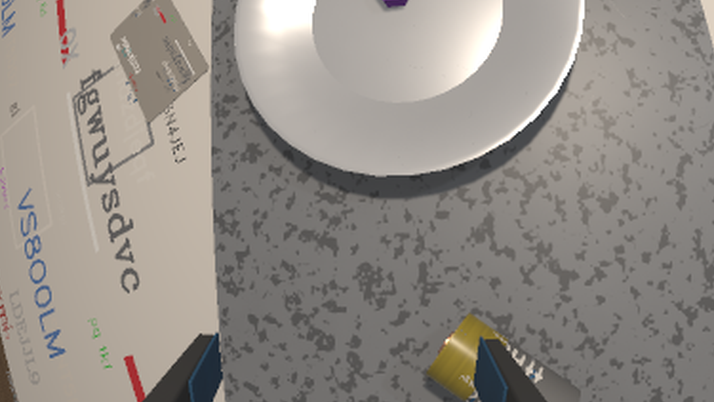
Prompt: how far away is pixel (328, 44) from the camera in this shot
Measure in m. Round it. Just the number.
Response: 0.26

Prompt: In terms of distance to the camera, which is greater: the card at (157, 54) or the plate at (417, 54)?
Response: card

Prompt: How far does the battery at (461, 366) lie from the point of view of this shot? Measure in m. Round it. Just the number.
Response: 0.20

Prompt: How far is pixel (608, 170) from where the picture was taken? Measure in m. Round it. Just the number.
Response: 0.22

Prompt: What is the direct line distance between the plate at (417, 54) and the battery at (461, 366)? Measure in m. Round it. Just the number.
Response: 0.15

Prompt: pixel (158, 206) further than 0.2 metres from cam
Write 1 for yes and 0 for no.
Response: 1

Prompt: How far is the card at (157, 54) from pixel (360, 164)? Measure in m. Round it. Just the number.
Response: 0.17

